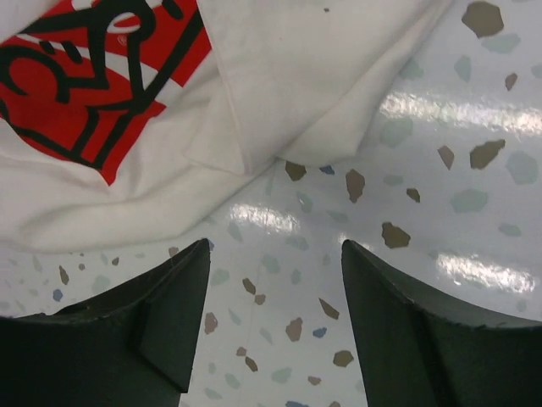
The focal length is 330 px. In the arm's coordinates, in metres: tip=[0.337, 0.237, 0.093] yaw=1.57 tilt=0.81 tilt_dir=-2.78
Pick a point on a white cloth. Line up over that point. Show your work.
White cloth: pixel (296, 75)
Going straight down, the gripper lands at: (317, 221)
Error right in the picture ≈ -0.004 m
Error up in the picture ≈ 0.086 m
Picture right, in the arm's axes = (cos(yaw), sin(yaw)) = (cos(1.57), sin(1.57)) = (0.001, 1.000)
Picture up, in the arm's axes = (-sin(yaw), cos(yaw)) = (-1.000, 0.001)
Move = error right × picture right + error up × picture up = -0.004 × (0.001, 1.000) + 0.086 × (-1.000, 0.001) = (-0.086, -0.004) m
New position = tip + move = (0.337, 0.237) + (-0.086, -0.004) = (0.251, 0.233) m
Length of the move = √((-0.086)² + (-0.004)²) = 0.086 m
Lined up before the move (within 0.02 m)? 0.086 ≥ 0.02, so no
